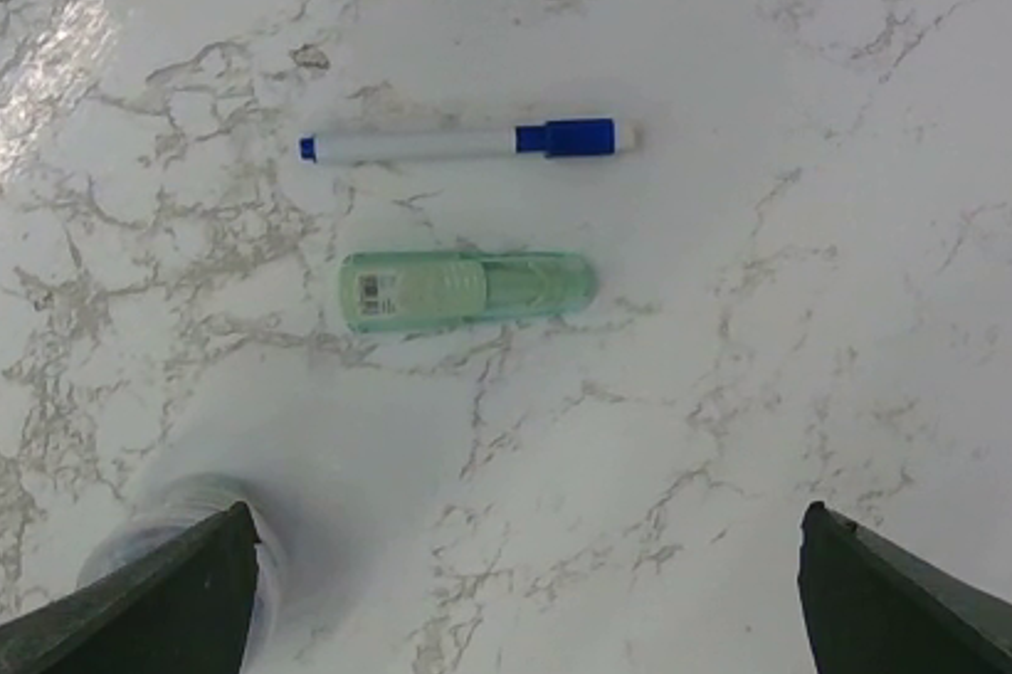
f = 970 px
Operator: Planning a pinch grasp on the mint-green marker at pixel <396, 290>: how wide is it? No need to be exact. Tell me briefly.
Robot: The mint-green marker at pixel <396, 290>: about 2 centimeters.
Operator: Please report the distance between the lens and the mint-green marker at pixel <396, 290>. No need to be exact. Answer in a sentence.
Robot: That's 32 centimeters.
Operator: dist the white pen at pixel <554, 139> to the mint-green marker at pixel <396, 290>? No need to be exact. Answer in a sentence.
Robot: I'd say 7 centimeters.
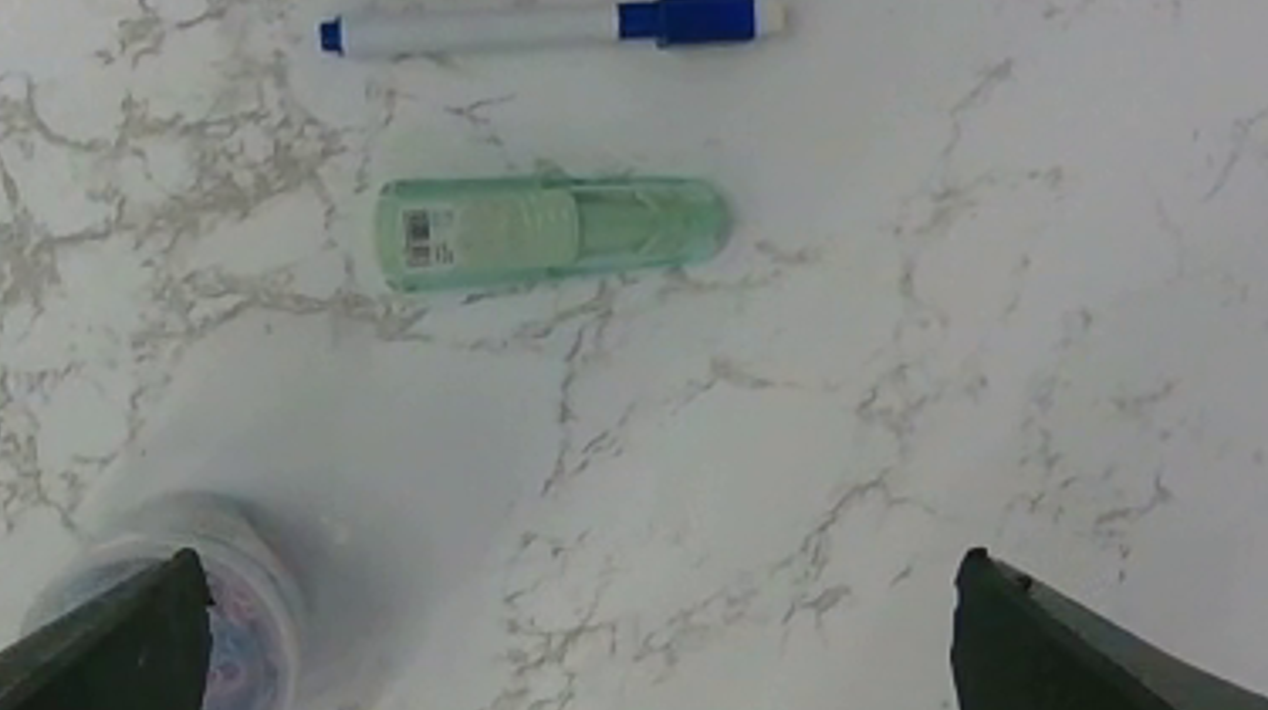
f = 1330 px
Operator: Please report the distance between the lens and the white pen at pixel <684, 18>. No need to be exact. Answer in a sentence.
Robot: That's 32 centimeters.
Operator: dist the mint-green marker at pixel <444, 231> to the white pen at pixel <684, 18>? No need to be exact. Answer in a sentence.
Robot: I'd say 8 centimeters.
